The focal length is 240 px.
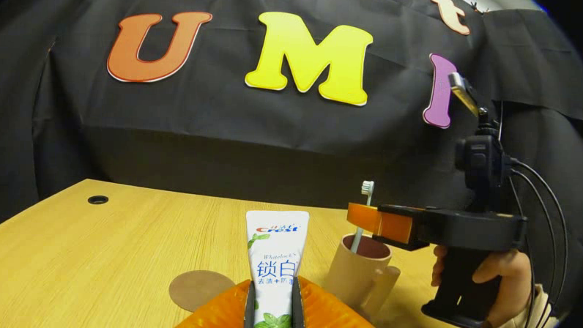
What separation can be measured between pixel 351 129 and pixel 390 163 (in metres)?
0.169

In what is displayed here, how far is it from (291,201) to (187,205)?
27.4 centimetres

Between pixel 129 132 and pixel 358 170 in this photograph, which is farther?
pixel 358 170

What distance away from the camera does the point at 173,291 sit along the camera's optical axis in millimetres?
213

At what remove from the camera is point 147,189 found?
1.709 feet

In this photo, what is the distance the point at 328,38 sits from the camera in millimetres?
562

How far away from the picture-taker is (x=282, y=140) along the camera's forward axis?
58.7 centimetres

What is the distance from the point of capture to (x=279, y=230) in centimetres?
14.9

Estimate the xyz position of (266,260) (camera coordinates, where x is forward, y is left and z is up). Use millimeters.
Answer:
(133, 15, -68)

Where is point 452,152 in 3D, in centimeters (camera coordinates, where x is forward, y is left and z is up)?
(68.9, -56.9, 6.1)

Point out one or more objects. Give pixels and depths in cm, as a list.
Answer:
- toothpaste [275,277]: 12.5 cm

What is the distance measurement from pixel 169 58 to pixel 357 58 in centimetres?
50.1

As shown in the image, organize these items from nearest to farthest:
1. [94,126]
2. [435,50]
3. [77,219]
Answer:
[77,219] → [94,126] → [435,50]

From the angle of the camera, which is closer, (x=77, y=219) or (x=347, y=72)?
(x=77, y=219)

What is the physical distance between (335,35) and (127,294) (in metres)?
0.765

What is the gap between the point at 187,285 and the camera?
0.761 feet

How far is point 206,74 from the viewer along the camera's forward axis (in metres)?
0.522

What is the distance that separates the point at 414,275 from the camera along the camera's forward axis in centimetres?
33.1
